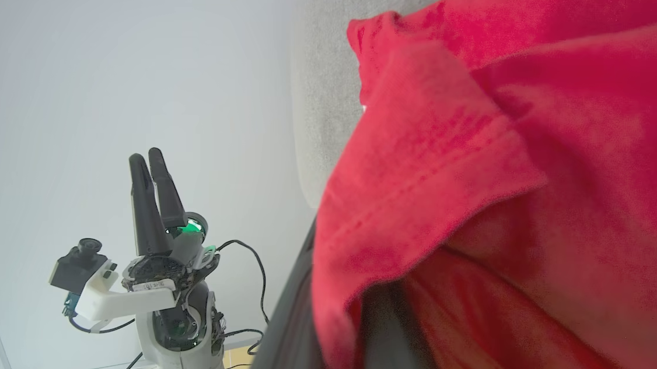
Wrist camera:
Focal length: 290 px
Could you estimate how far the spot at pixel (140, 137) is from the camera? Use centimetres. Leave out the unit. 62
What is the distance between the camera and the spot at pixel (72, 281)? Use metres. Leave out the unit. 0.25
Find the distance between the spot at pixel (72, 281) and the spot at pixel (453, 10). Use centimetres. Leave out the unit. 36
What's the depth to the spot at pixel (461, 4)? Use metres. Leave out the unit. 0.13
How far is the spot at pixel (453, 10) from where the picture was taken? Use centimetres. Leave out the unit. 13
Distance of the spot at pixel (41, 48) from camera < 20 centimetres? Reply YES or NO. NO
